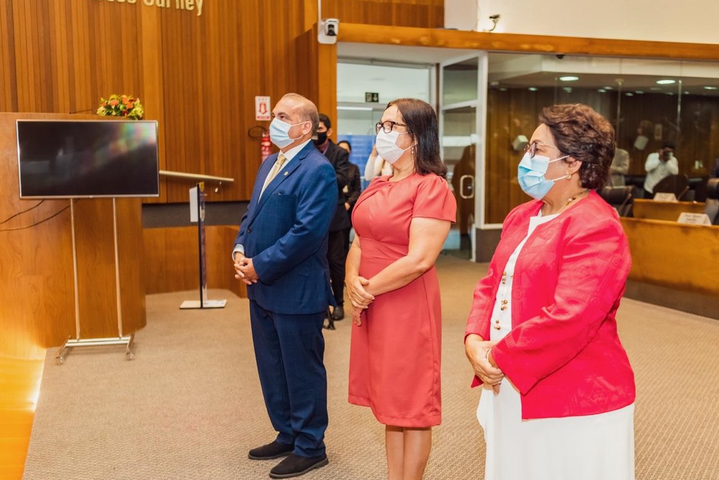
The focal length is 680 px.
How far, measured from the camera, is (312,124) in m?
3.13

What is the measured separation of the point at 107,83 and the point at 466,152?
15.5 ft

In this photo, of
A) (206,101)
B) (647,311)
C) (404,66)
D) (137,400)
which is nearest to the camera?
(137,400)

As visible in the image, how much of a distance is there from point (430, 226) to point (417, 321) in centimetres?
36

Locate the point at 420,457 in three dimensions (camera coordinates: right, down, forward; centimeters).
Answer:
(23, 81, 255)

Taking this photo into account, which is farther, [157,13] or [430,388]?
[157,13]

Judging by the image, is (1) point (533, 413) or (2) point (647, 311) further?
(2) point (647, 311)

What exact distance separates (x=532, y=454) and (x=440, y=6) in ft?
28.8

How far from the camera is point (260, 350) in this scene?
320 centimetres

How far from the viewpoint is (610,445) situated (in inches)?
66.3

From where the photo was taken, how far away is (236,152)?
8.25m

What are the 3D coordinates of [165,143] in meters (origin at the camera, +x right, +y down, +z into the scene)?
(-2.22, -1.10, 7.85)

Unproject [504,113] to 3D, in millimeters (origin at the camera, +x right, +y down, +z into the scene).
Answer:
(2033, -1771, 9562)

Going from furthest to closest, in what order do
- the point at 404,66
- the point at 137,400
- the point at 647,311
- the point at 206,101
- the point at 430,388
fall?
the point at 404,66 > the point at 206,101 > the point at 647,311 > the point at 137,400 > the point at 430,388

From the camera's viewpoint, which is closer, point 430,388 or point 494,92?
point 430,388

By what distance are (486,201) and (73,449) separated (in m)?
7.03

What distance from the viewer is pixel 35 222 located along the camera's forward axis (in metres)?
5.11

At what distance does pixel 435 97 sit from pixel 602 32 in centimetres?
245

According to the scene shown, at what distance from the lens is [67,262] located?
5231 millimetres

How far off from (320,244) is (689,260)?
183 inches

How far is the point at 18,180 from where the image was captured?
502 cm

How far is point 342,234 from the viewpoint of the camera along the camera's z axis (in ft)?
19.1

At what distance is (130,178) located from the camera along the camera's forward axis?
489 centimetres
